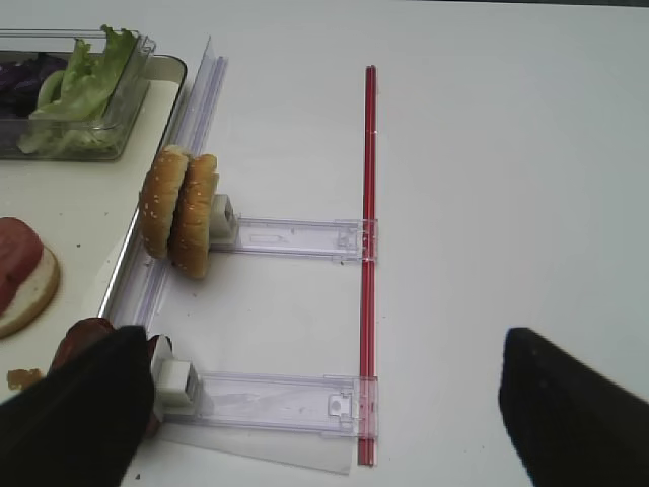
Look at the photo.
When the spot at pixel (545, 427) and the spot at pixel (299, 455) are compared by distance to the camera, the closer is the spot at pixel (545, 427).
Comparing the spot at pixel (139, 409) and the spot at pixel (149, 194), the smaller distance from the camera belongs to the spot at pixel (139, 409).
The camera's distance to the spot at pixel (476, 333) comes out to 358 mm.
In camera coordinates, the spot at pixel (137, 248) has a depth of 395 mm.
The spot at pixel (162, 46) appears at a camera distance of 557 mm.
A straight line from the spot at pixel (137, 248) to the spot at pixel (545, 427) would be 355 mm long.
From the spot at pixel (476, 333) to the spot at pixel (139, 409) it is 290 mm.
